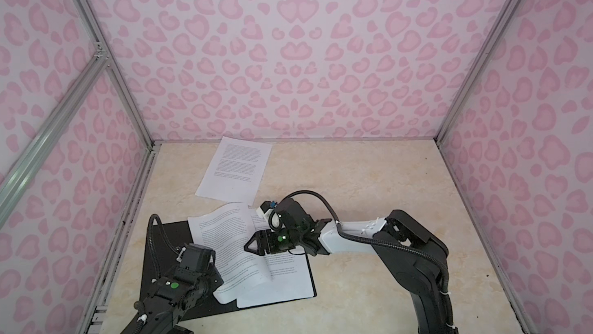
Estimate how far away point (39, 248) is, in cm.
72.4
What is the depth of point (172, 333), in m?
0.660
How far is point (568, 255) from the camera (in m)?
0.738
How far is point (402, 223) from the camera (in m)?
0.556
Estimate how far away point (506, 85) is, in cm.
92.4
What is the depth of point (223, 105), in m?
1.140
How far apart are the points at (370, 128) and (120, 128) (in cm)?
94.6
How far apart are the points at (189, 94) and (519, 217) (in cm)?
112.4
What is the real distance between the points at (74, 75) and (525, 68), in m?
1.258
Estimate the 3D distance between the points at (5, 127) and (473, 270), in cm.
123.5
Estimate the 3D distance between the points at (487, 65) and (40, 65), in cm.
126.8
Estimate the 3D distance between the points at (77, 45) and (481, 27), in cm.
118.6
